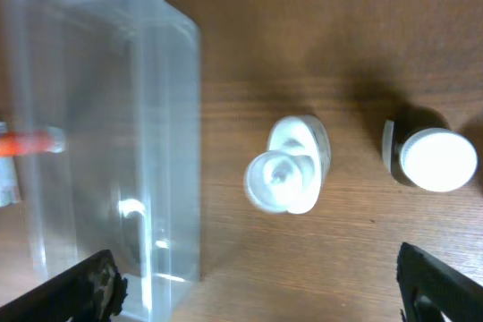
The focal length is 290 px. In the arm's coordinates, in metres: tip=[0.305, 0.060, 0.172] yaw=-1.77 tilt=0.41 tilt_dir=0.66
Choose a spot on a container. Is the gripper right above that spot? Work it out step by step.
Container: pixel (105, 53)
Spot straight below the gripper: (278, 214)
Gap right in the picture ≈ -0.237 m
Gap up in the picture ≈ 0.115 m
Picture right, in the arm's axes = (cos(yaw), sin(yaw)) = (cos(-1.77), sin(-1.77)) = (-0.198, -0.980)
Picture up, in the arm's axes = (-sin(yaw), cos(yaw)) = (0.980, -0.198)
Move = gap right · picture right + gap up · picture up = -0.237 · (-0.198, -0.980) + 0.115 · (0.980, -0.198) = (0.160, 0.209) m
Goal = tip + move = (0.305, 0.060) + (0.160, 0.209) = (0.465, 0.269) m
Distance to move = √(0.160² + 0.209²) = 0.263 m
Lined up (within 0.02 m)? 0.263 ≥ 0.02, so no
